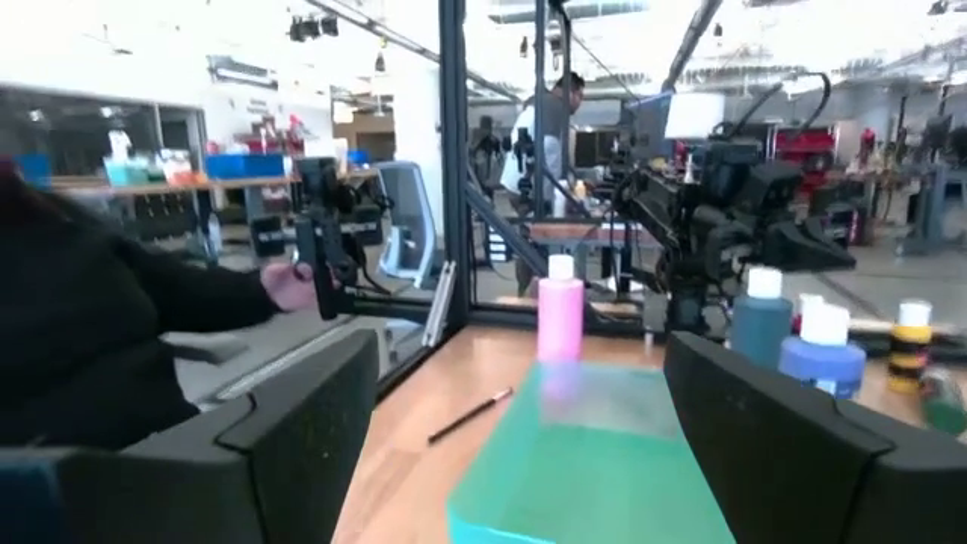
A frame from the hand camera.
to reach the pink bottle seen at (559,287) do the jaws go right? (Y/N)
Y

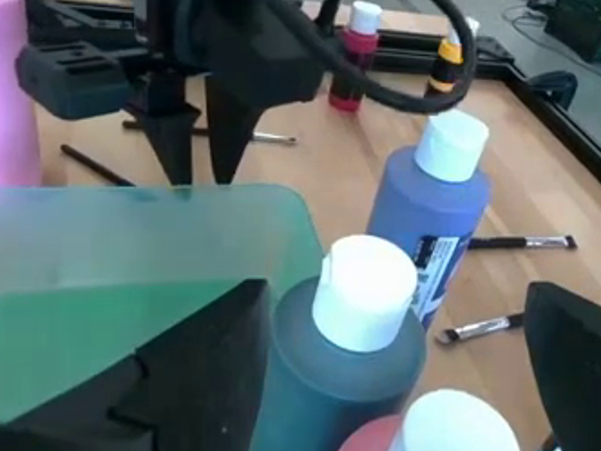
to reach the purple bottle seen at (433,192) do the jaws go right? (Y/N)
Y

